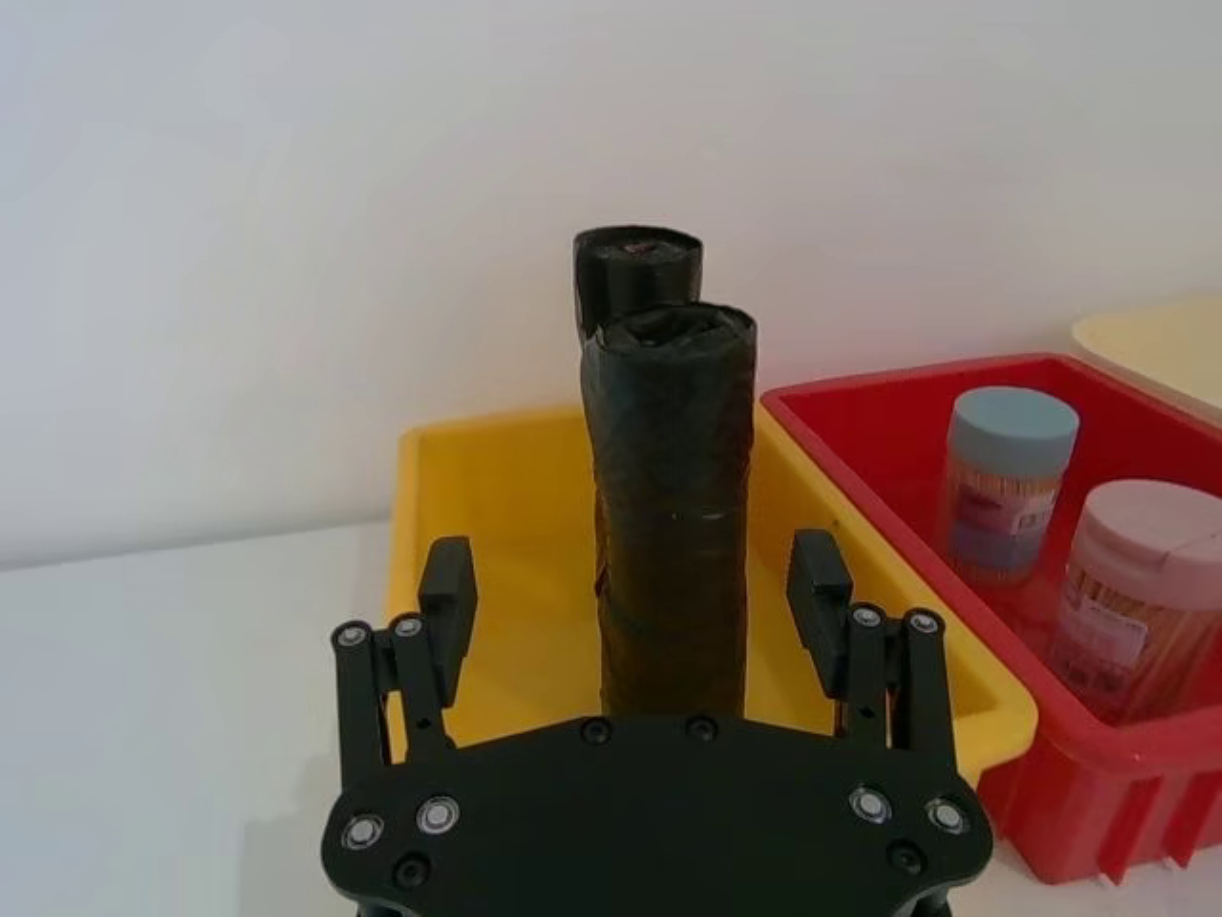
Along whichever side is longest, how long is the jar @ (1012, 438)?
3.5 in
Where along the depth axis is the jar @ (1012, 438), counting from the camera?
11.9 in
